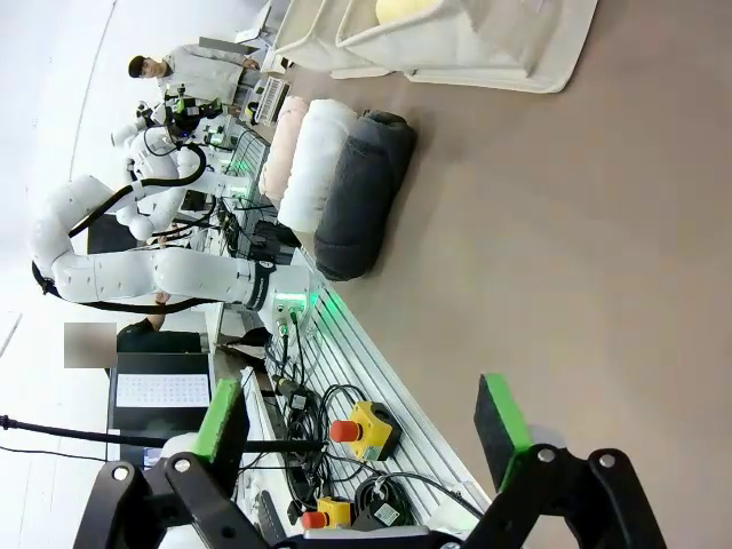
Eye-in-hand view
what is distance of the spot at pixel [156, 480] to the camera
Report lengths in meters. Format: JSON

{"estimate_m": 0.094}

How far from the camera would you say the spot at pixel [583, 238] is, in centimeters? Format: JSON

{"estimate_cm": 27.1}

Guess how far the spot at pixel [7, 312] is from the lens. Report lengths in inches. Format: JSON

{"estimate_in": 113.7}

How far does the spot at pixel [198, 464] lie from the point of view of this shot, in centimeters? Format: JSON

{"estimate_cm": 9.5}

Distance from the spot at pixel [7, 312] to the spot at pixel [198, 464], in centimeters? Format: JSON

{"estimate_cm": 439.1}

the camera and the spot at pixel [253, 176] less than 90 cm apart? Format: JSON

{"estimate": false}

